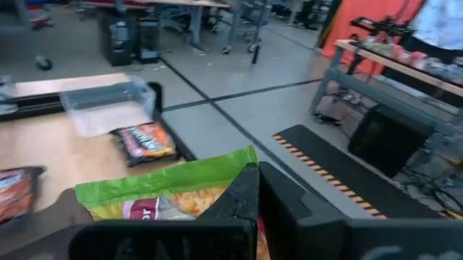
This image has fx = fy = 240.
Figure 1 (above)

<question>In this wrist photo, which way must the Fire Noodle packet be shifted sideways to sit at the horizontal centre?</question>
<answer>right</answer>
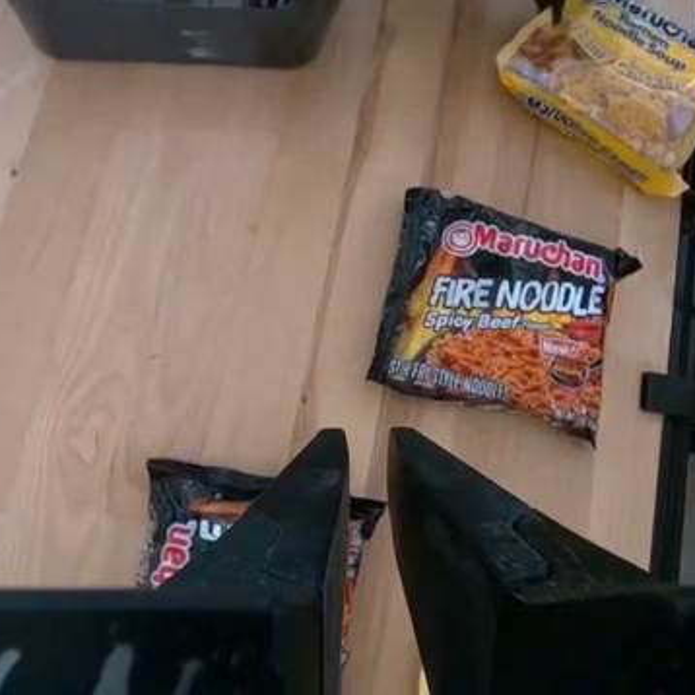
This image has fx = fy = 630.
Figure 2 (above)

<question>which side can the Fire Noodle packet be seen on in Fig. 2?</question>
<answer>right</answer>
